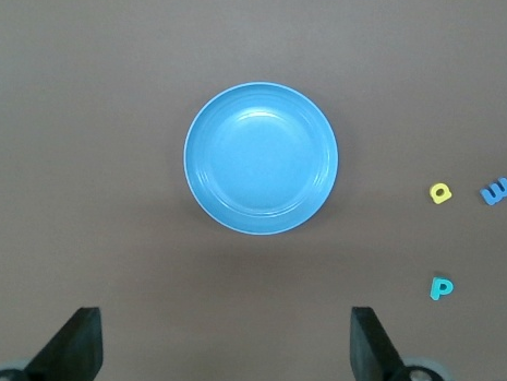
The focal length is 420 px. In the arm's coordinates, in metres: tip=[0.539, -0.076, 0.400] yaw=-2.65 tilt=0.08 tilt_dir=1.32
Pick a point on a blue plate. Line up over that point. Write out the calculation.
Blue plate: at (262, 149)
Going straight down, the gripper lands at: (262, 159)
Error right in the image ≈ -0.001 m
Error up in the image ≈ 0.014 m
Image right, in the arm's axes = (cos(yaw), sin(yaw)) = (cos(-2.65), sin(-2.65)) = (-0.882, -0.472)
Image up, in the arm's axes = (-sin(yaw), cos(yaw)) = (0.472, -0.882)
Move = error right × image right + error up × image up = -0.001 × (-0.882, -0.472) + 0.014 × (0.472, -0.882) = (0.007, -0.012) m
New position = tip + move = (0.539, -0.076) + (0.007, -0.012) = (0.546, -0.088) m
Length of the move = √(0.007² + (-0.012)²) = 0.014 m
Already lined up (within 0.02 m)? 0.014 < 0.02, so yes
